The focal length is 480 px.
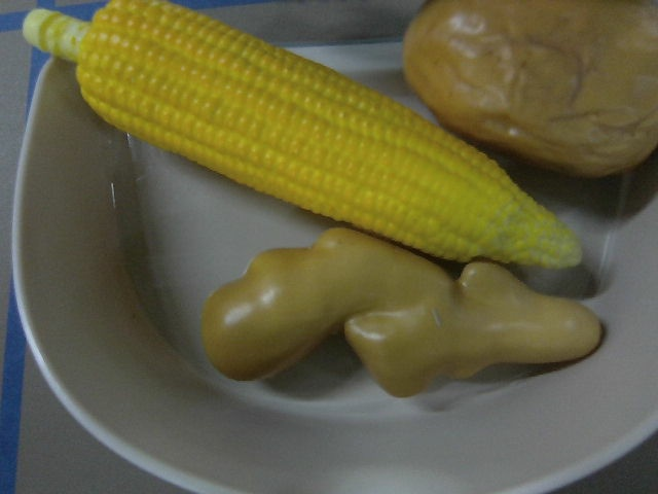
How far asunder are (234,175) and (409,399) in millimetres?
98

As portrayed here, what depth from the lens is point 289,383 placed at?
0.172 metres

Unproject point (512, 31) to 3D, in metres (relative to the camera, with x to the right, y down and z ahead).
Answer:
(0.054, -0.065, 0.141)

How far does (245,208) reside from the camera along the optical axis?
0.639ft

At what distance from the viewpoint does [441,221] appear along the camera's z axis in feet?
0.486

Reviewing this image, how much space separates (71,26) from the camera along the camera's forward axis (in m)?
0.161

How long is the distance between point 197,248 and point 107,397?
0.070m

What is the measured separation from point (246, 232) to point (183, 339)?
48 mm

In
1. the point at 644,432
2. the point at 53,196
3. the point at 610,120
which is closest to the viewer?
the point at 644,432

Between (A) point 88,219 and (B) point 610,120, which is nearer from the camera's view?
(B) point 610,120

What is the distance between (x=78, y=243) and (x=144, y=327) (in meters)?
0.039

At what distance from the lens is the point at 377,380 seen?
0.503ft

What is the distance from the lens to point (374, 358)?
0.490 feet

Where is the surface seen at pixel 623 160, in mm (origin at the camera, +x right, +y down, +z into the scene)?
(90, -28, 147)

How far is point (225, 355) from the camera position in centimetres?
14.9

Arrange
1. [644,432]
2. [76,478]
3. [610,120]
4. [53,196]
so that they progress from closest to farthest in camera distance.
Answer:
[644,432]
[610,120]
[53,196]
[76,478]

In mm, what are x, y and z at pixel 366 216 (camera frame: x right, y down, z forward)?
(12, -11, 151)

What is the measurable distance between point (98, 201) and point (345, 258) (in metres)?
0.103

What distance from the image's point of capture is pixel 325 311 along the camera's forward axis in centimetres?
14.9

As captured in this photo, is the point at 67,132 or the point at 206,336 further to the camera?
the point at 67,132

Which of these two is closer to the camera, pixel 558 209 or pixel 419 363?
pixel 419 363

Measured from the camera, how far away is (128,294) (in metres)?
0.183

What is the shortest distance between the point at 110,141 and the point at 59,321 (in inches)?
3.15
